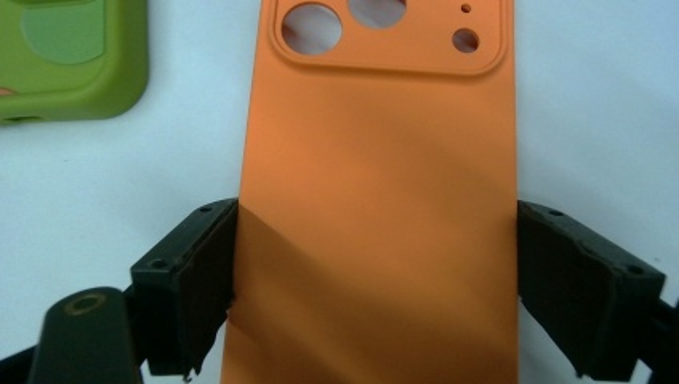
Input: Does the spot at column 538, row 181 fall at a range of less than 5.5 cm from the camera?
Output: nope
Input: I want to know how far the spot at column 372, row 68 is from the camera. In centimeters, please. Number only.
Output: 8.6
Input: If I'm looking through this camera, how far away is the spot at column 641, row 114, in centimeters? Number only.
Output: 10.5
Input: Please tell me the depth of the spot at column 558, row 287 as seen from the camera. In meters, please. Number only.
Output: 0.069
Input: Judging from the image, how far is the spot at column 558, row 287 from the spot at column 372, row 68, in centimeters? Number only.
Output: 6.4
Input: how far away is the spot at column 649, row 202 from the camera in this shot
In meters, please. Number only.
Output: 0.102
